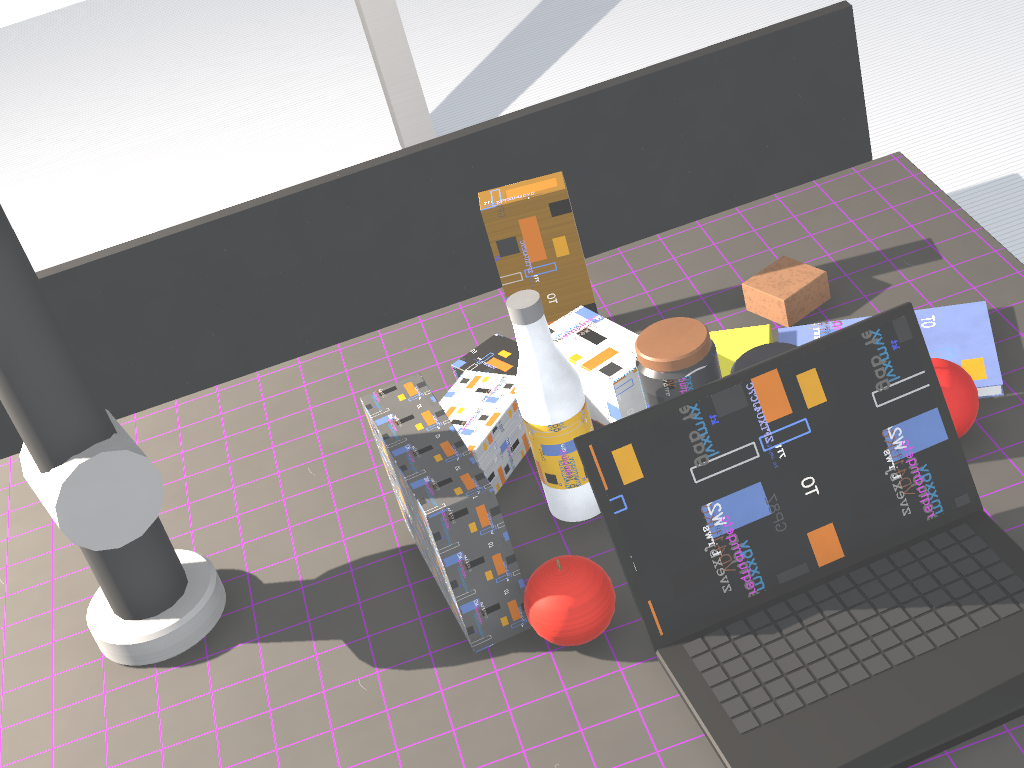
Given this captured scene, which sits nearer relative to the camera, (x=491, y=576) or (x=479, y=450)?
(x=491, y=576)

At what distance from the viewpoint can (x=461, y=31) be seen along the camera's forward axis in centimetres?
464.5

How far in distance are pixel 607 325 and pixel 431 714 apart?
467 millimetres

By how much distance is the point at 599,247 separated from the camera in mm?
2043

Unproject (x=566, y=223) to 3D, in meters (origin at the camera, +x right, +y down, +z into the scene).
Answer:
(0.056, -0.165, 1.681)

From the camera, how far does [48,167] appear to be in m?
4.573

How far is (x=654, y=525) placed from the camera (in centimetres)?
134.2

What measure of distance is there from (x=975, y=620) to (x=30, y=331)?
2.601 ft

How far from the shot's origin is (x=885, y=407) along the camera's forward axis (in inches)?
53.92

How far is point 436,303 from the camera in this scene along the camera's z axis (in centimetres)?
202.9

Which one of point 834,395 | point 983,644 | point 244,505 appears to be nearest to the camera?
point 983,644

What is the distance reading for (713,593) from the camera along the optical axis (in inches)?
53.32

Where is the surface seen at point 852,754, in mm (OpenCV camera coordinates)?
(252, 274, 1213)

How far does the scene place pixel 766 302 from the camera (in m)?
1.701

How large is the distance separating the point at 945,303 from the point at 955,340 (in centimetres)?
8.6

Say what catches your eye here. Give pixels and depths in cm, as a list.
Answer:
- box [538,243]: 169.1 cm

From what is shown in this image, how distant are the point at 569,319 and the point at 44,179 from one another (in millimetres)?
3177

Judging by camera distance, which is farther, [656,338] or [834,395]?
[656,338]
